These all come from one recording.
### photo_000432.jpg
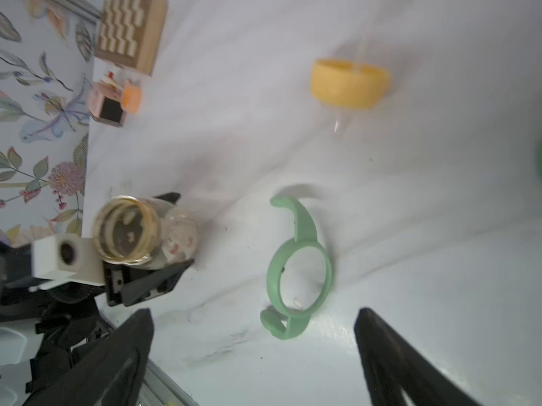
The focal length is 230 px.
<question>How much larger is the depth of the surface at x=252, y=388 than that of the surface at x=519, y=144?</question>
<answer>roughly 110 millimetres</answer>
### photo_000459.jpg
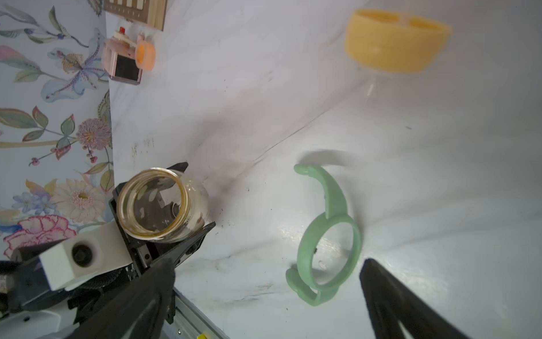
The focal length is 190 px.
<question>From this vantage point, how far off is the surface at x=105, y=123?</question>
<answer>roughly 603 millimetres</answer>
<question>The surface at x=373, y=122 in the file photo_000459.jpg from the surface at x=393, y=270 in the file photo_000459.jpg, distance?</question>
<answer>roughly 122 millimetres</answer>
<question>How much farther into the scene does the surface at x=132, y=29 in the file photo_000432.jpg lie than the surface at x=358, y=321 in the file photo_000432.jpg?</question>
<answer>roughly 336 millimetres</answer>
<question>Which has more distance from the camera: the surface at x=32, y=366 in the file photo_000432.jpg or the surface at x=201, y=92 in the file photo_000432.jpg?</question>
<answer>the surface at x=201, y=92 in the file photo_000432.jpg</answer>
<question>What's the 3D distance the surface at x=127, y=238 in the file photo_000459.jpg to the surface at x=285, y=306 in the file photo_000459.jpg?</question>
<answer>roughly 199 millimetres</answer>
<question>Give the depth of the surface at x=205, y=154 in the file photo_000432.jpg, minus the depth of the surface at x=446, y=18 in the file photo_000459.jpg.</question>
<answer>207 millimetres</answer>
